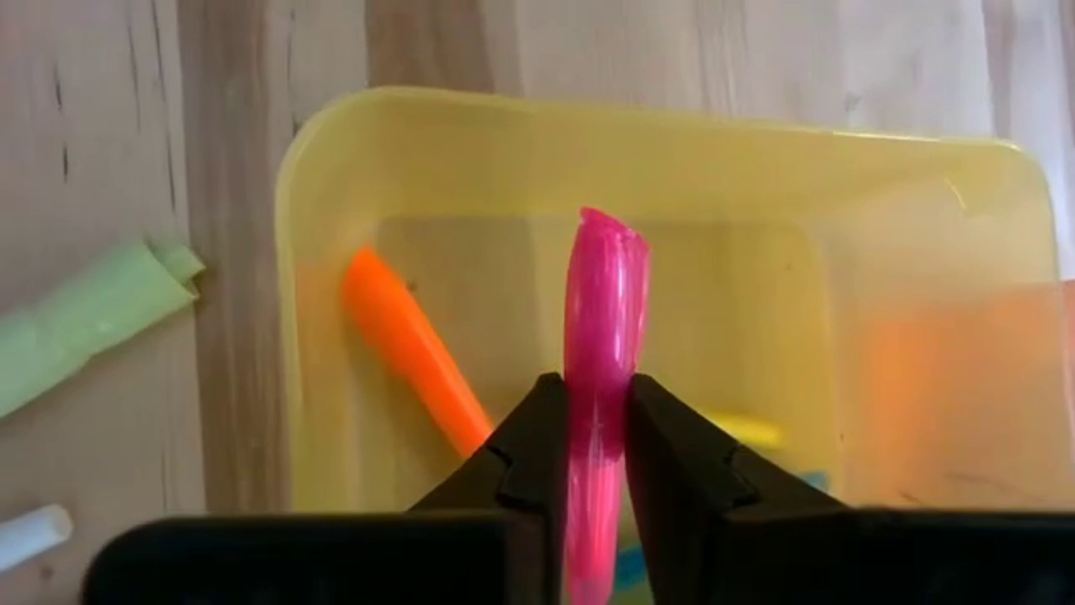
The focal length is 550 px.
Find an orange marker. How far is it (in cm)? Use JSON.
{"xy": [412, 360], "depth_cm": 14.3}
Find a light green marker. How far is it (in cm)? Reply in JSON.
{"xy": [93, 320], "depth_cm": 11.5}
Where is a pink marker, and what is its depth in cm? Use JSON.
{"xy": [600, 320], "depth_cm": 9.6}
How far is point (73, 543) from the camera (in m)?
0.122
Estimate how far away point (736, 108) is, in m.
0.190
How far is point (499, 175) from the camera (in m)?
0.140
